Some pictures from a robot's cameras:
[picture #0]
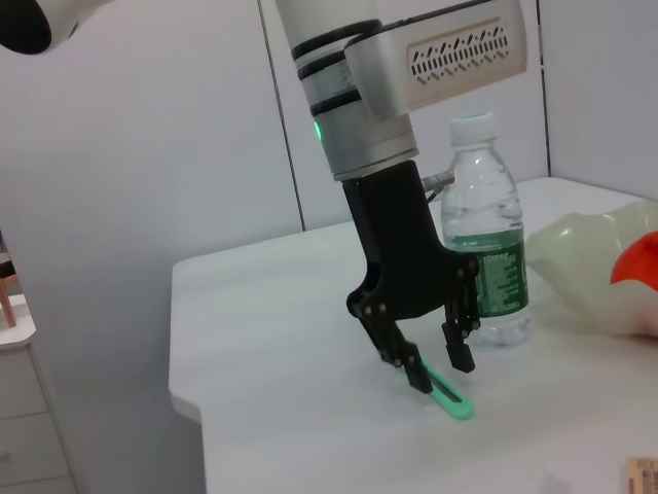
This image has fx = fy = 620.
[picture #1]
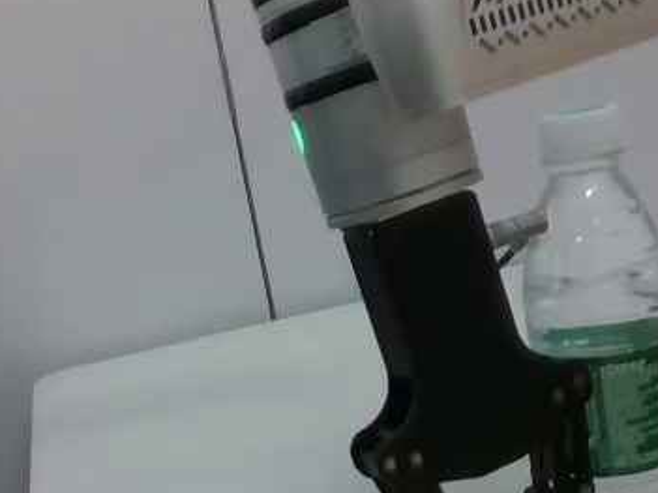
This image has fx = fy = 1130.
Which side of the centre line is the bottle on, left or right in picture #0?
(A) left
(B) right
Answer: (B)
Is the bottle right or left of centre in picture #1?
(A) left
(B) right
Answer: (B)
